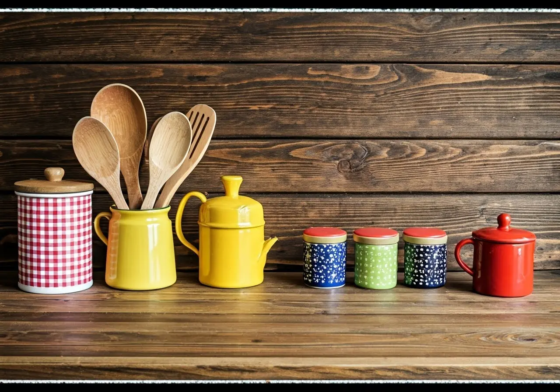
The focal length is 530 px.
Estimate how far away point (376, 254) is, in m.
0.99
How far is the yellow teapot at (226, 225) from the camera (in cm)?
99.1
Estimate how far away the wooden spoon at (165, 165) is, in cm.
98.9
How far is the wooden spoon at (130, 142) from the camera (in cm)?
101.9
